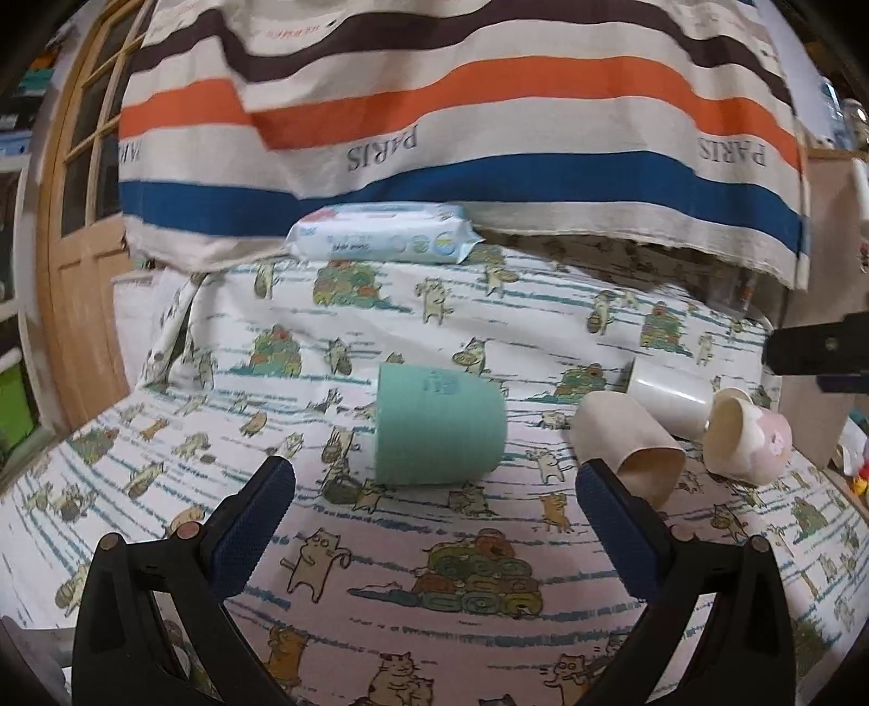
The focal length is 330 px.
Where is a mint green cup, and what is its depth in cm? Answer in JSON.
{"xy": [441, 422], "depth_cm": 20.9}
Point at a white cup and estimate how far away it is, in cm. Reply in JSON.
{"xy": [677, 398], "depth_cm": 29.7}
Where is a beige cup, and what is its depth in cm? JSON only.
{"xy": [611, 427], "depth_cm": 22.8}
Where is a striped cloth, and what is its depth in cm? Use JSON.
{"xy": [644, 121], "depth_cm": 24.7}
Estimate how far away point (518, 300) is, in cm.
35.0
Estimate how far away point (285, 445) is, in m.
0.276
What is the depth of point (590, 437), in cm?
24.9
